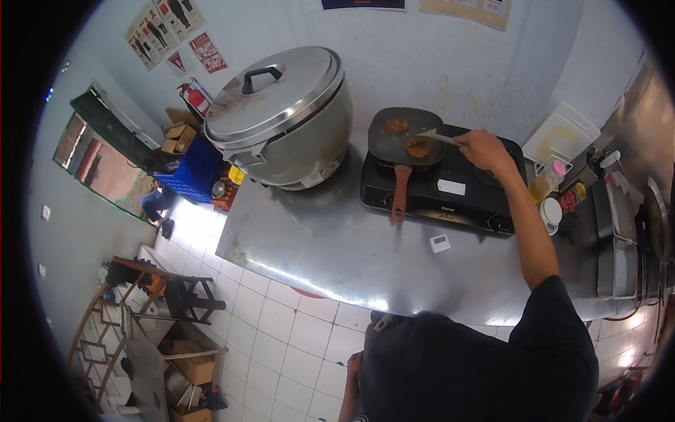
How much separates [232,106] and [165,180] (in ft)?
5.946

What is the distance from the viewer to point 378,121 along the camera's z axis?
68.5 cm

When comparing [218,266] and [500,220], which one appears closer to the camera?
[500,220]

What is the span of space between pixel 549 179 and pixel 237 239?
4.066ft

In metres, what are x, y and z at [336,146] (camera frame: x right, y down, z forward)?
(-0.082, -0.205, 0.676)

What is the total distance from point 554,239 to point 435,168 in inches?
23.03

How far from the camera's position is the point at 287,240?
0.780 m

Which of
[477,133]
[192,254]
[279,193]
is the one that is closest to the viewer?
[477,133]

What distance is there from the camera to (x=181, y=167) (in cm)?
133.7

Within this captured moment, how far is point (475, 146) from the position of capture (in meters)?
0.361

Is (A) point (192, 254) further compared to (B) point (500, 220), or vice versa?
(A) point (192, 254)

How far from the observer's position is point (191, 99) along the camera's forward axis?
39.77 inches

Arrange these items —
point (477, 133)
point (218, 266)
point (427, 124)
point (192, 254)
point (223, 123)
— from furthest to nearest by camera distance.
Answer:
point (192, 254), point (218, 266), point (427, 124), point (223, 123), point (477, 133)

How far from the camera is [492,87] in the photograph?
2.239 feet

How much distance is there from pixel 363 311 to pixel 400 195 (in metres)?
1.090

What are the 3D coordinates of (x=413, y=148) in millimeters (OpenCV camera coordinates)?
(166, -194, 653)

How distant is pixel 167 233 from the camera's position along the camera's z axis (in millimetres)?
2009

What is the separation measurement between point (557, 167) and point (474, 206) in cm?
34.8

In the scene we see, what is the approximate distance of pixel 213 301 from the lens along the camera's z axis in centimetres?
142.3

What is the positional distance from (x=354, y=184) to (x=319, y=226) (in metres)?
0.234

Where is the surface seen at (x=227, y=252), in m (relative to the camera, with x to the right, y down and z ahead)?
(-0.569, 0.181, 0.778)

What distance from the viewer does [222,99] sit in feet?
1.701
